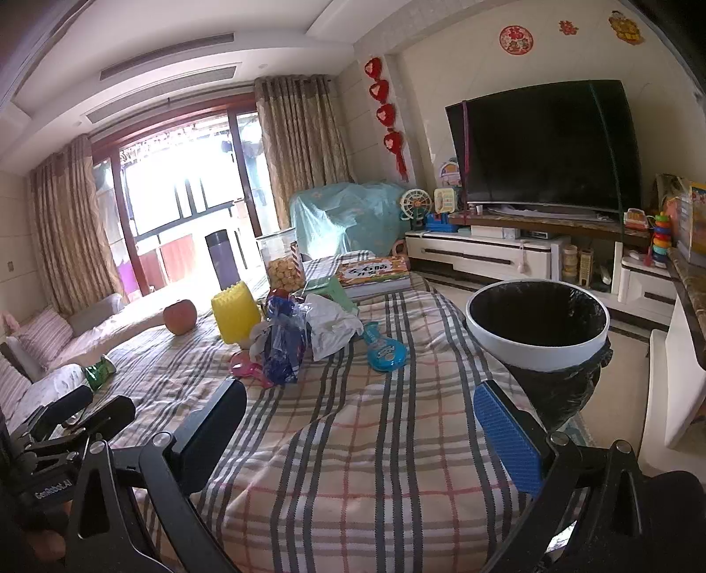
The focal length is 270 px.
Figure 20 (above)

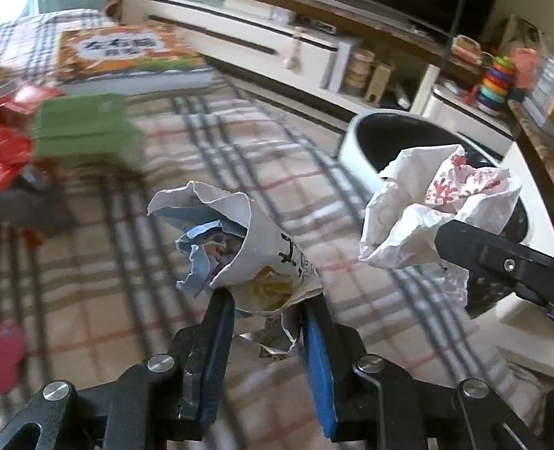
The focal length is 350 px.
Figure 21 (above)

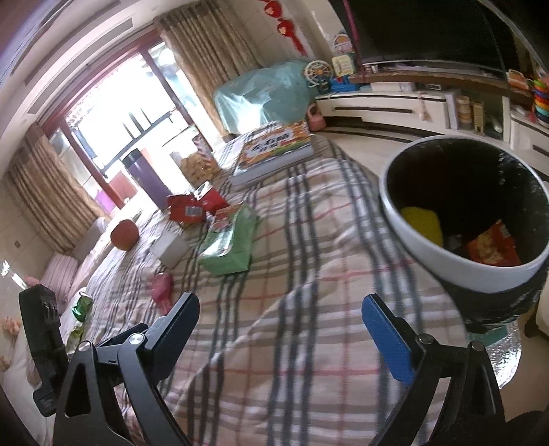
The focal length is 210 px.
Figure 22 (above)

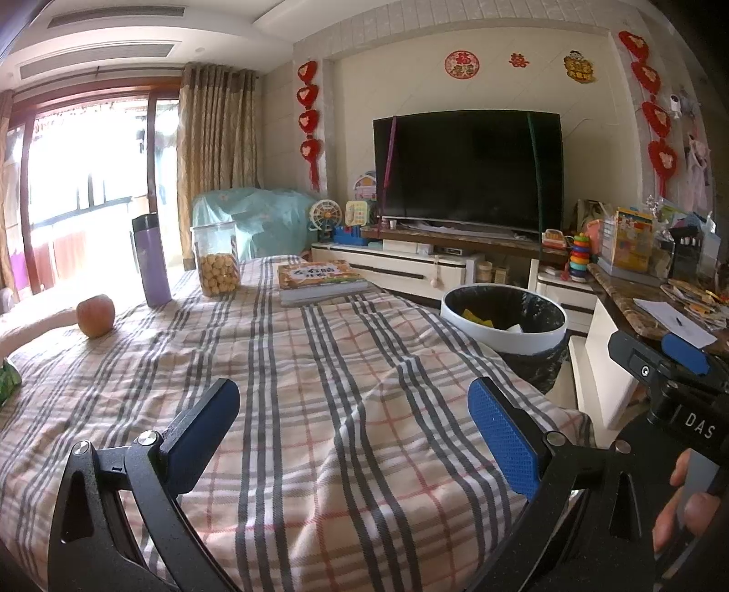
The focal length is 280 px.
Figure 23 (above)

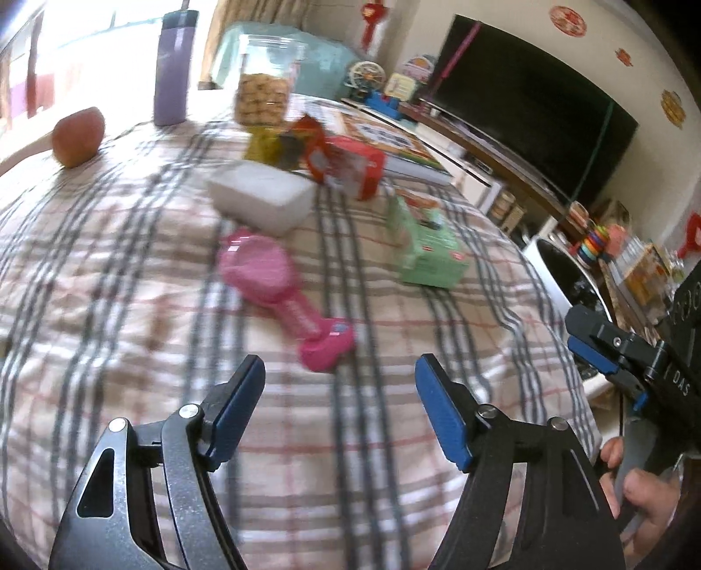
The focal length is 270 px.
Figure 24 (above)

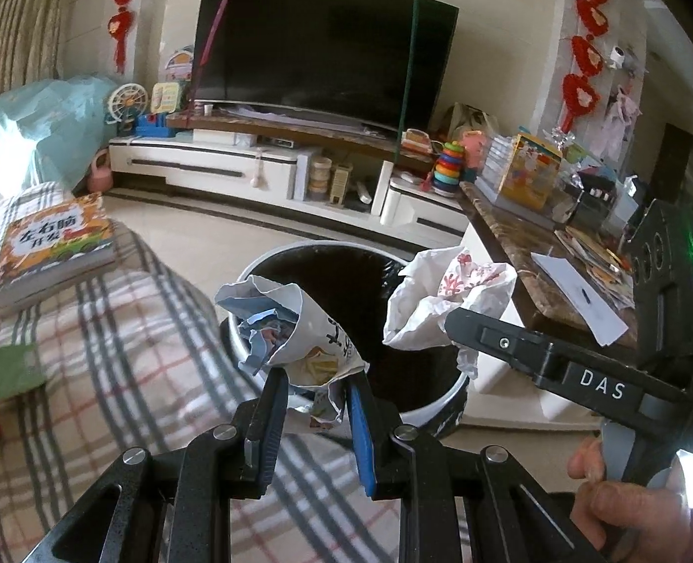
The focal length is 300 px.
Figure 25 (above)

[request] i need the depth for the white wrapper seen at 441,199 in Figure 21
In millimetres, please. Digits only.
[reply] 153
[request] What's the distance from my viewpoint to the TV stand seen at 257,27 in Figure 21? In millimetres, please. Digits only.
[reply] 1318
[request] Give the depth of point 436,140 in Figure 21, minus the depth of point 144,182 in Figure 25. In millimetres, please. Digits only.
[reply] -1007
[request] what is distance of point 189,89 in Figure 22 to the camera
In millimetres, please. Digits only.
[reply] 1979
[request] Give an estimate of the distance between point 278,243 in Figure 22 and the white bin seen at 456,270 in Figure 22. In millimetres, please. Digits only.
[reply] 176
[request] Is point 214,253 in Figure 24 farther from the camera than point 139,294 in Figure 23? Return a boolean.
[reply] False
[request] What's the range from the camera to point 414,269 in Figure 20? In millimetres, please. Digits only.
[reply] 2151
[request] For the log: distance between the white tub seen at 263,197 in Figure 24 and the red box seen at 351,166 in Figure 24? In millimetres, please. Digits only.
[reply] 107
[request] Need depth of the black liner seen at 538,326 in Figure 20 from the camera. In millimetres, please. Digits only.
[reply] 366
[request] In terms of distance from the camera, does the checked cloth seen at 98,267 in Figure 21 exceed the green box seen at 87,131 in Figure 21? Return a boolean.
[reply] True
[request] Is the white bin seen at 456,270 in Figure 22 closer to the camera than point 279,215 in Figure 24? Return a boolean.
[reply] True
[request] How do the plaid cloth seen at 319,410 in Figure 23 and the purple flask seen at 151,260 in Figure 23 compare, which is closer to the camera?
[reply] plaid cloth
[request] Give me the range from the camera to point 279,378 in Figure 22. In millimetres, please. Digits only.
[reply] 133
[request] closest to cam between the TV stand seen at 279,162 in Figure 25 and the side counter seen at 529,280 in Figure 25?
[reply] side counter
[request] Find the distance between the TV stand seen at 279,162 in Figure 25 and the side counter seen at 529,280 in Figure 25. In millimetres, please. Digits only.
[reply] 1104
